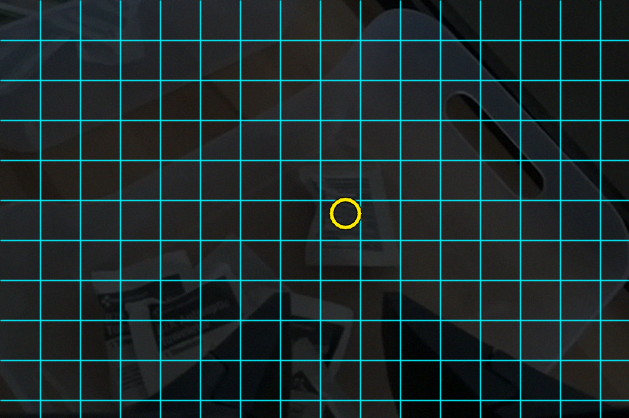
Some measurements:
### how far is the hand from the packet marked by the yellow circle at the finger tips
0.127 m

